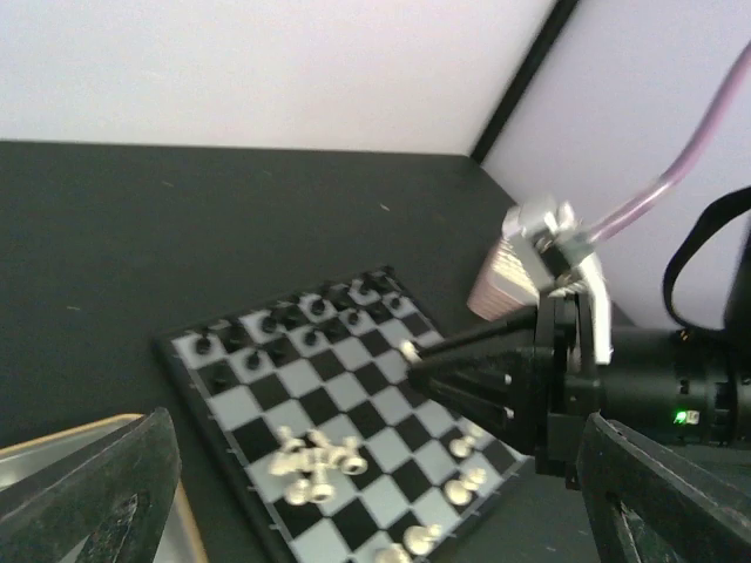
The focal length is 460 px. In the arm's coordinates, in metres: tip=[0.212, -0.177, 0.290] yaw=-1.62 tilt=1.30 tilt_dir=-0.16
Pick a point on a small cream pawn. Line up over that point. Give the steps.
Small cream pawn: at (420, 538)
Going straight down, the gripper lands: below the picture
Gap right in the picture ~ 0.134 m
Gap up in the picture ~ 0.079 m
Picture right, in the arm's axes = (cos(yaw), sin(yaw)) = (cos(-1.62), sin(-1.62)) = (-0.049, -0.999)
Picture up, in the arm's axes = (-sin(yaw), cos(yaw)) = (0.999, -0.049)
Move = gap right * picture right + gap up * picture up = 0.134 * (-0.049, -0.999) + 0.079 * (0.999, -0.049) = (0.072, -0.138) m
New position = tip + move = (0.212, -0.177) + (0.072, -0.138) = (0.284, -0.315) m
Distance to move = sqrt(0.072**2 + (-0.138)**2) = 0.156 m
Lined up before the move (within 0.02 m)? 0.156 >= 0.02, so no
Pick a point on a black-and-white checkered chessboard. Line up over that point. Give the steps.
Black-and-white checkered chessboard: at (343, 386)
Going straight down, the gripper lands: below the picture
Gap right in the picture ~ 0.064 m
Gap up in the picture ~ 0.201 m
Picture right, in the arm's axes = (cos(yaw), sin(yaw)) = (cos(-1.62), sin(-1.62)) = (-0.049, -0.999)
Picture up, in the arm's axes = (-sin(yaw), cos(yaw)) = (0.999, -0.049)
Move = gap right * picture right + gap up * picture up = 0.064 * (-0.049, -0.999) + 0.201 * (0.999, -0.049) = (0.198, -0.074) m
New position = tip + move = (0.212, -0.177) + (0.198, -0.074) = (0.410, -0.251) m
Distance to move = sqrt(0.198**2 + (-0.074)**2) = 0.211 m
Lined up before the move (within 0.02 m)? 0.211 >= 0.02, so no
